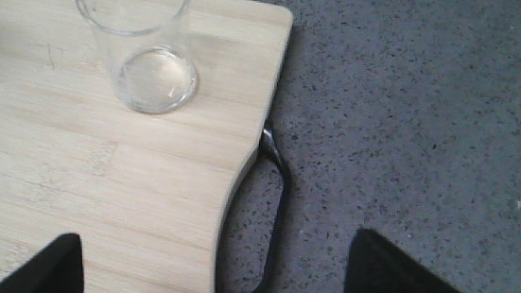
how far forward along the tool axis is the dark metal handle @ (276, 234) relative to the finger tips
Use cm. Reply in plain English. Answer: The forward distance from the fingertips along the tool axis to the dark metal handle @ (276, 234) is 8.0 cm.
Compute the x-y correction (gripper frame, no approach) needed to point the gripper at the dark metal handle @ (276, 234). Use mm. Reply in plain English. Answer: The in-plane displacement from the gripper axis to the dark metal handle @ (276, 234) amounts to 25 mm to the right and 43 mm down.
